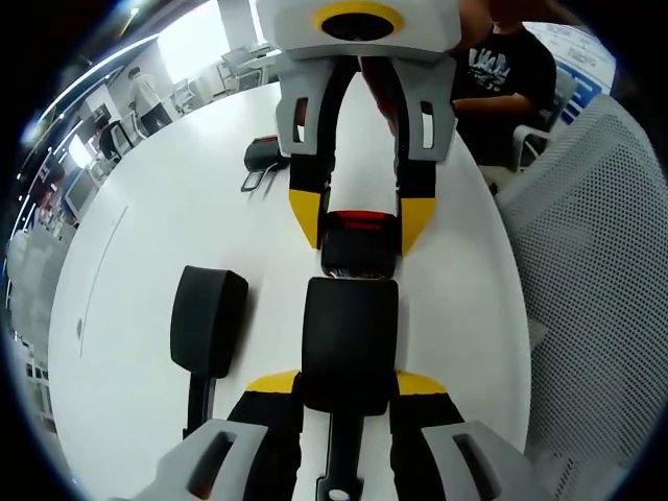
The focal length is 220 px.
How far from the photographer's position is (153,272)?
0.170 meters

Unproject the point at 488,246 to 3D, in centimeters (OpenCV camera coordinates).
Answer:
(12.0, -1.6, 15.4)

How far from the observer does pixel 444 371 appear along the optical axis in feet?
0.389

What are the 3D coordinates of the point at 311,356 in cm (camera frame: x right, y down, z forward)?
(-1.6, 4.5, 10.4)

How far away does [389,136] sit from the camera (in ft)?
0.745

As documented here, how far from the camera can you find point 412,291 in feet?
0.471

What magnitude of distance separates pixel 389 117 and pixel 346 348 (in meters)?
0.146

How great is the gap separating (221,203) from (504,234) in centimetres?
27.6

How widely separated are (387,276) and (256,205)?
0.451ft

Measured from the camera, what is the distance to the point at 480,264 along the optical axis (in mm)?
147

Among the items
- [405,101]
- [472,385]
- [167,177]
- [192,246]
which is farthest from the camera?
[167,177]

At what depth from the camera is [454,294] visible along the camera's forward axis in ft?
0.459

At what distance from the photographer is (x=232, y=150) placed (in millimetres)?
248

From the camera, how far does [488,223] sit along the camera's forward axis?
0.163 meters

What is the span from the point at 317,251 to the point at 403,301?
0.235 feet

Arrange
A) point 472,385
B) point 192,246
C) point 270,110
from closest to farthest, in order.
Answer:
point 472,385 < point 192,246 < point 270,110

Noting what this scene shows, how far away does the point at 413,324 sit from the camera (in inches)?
5.28

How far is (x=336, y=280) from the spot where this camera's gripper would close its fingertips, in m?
0.052

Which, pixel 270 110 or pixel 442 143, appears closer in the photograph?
pixel 442 143

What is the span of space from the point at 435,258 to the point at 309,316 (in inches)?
3.95

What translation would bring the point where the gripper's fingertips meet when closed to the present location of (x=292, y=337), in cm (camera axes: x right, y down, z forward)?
(-3.7, -1.2, 2.1)

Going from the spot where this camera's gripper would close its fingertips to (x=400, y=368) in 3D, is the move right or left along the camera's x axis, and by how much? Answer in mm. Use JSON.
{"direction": "right", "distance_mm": 31}

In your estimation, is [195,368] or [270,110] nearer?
[195,368]

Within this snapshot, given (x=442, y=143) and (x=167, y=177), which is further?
(x=167, y=177)

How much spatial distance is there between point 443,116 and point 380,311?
11.0cm

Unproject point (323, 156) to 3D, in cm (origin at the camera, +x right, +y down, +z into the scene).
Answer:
(-1.2, -6.4, 11.7)

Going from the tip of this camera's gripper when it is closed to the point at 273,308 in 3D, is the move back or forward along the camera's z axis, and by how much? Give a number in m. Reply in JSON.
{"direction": "forward", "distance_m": 0.030}
